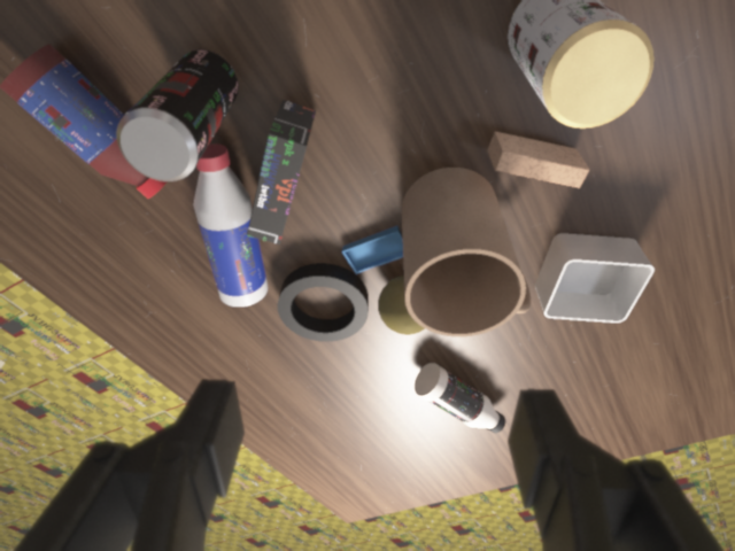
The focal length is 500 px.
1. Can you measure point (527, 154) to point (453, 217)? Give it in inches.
3.5
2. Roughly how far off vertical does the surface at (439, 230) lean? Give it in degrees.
0
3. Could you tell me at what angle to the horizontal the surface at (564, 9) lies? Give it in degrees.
90
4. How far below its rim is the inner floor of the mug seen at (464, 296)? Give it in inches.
4.9
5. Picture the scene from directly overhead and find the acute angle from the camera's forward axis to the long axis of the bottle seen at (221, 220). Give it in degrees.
3
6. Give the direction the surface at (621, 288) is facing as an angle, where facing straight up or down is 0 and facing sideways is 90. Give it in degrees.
90
